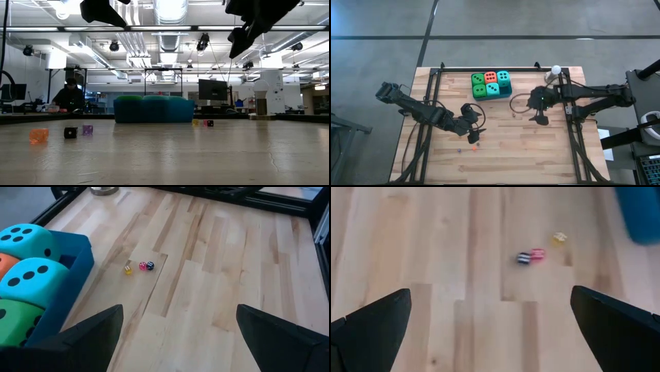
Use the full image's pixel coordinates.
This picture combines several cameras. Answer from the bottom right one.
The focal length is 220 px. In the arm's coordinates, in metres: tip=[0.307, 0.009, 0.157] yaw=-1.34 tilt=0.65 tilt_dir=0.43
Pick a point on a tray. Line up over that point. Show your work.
Tray: pixel (651, 201)
Going straight down, the gripper lands at: (505, 314)
Offset right in the image ≈ 0.150 m
Offset up in the image ≈ 0.106 m
Image right, in the arm's axes = (cos(yaw), sin(yaw)) = (cos(-1.34), sin(-1.34)) = (0.229, -0.973)
Image up, in the arm's axes = (-sin(yaw), cos(yaw)) = (0.973, 0.229)
Move = offset right · image right + offset up · image up = 0.150 · (0.229, -0.973) + 0.106 · (0.973, 0.229) = (0.137, -0.122) m
Goal = tip + move = (0.307, 0.009) + (0.137, -0.122) = (0.444, -0.113) m
Length of the move = √(0.137² + (-0.122)²) = 0.183 m
Already lined up (within 0.02 m)? 0.183 ≥ 0.02, so no
